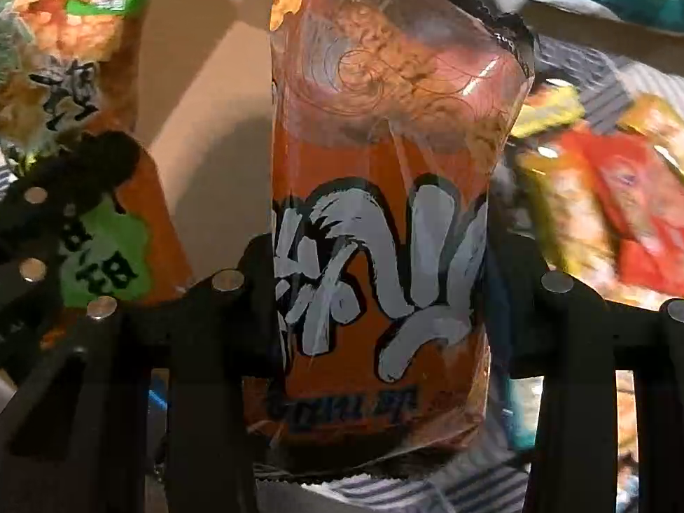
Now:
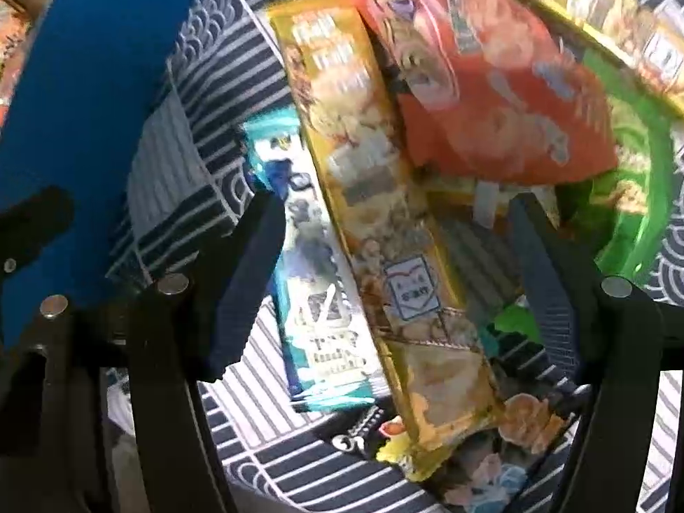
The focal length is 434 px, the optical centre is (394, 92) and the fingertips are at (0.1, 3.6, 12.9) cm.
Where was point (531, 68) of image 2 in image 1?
out of view
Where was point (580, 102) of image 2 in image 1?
out of view
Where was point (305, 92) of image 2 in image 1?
[562, 230]
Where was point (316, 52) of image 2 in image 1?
[568, 202]
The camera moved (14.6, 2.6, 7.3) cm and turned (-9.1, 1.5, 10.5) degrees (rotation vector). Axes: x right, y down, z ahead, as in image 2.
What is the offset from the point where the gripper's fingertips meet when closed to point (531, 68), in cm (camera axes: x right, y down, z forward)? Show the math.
Same point in image 1: out of view, so can't triangulate
Depth by eye ≈ 17.0 cm
Right of the camera ≈ 5.6 cm
Down from the camera ≈ -1.0 cm
Offset = (right, down, depth) − fingertips = (5.6, -1.0, 17.0) − (0.1, 3.6, 12.9) = (5.5, -4.6, 4.1) cm
Would the fingertips close on that exact spot? no
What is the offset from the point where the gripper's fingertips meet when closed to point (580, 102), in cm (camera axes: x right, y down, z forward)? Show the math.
Same point in image 1: out of view, so can't triangulate
Depth by eye ≈ 15.6 cm
Right of the camera ≈ 7.2 cm
Down from the camera ≈ 0.4 cm
Offset = (right, down, depth) − fingertips = (7.2, 0.4, 15.6) − (0.1, 3.6, 12.9) = (7.1, -3.2, 2.7) cm
Would the fingertips close on that exact spot? no
